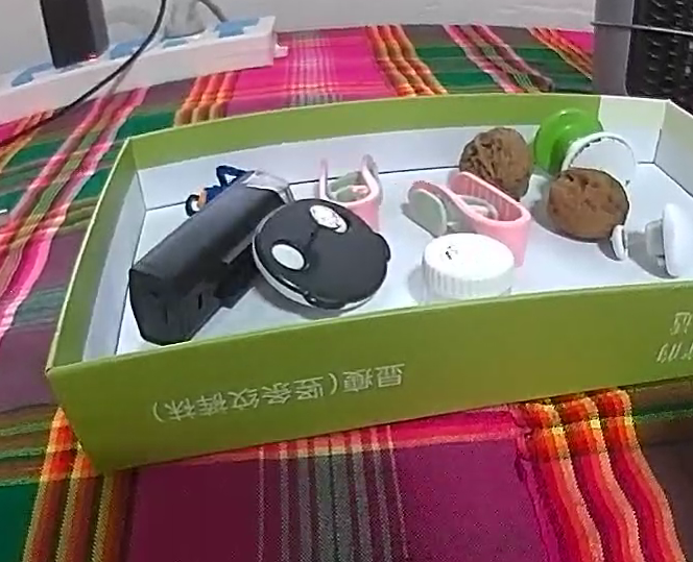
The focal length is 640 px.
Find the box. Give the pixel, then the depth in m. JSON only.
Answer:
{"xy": [433, 388], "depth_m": 0.151}

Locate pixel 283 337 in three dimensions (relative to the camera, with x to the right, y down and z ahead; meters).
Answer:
(-0.013, 0.012, 0.136)

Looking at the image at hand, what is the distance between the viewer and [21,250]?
259 mm

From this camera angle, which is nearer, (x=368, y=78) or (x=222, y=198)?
(x=222, y=198)

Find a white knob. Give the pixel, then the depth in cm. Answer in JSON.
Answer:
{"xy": [673, 239], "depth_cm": 19.6}

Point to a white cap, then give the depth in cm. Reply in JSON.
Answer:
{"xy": [470, 268], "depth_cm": 18.0}

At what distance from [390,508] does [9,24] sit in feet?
2.14

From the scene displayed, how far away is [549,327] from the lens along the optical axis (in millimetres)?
146

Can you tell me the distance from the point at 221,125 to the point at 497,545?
193 millimetres

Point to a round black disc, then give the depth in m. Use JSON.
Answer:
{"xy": [324, 258], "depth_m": 0.191}

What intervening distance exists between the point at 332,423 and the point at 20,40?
0.62 metres

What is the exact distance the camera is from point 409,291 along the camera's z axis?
0.670ft

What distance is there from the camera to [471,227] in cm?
21.0

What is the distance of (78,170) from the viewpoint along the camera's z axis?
12.76 inches

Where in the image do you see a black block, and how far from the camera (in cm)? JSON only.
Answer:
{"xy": [193, 268], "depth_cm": 18.0}

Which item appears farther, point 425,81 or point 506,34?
point 506,34

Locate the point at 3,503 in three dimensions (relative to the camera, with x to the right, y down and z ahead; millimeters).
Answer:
(-94, 52, 148)

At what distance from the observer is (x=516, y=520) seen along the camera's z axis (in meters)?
0.13

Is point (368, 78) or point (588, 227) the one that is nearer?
point (588, 227)

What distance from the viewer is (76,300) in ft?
0.53

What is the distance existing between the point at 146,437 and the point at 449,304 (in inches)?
3.01

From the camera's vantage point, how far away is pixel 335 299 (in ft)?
0.60
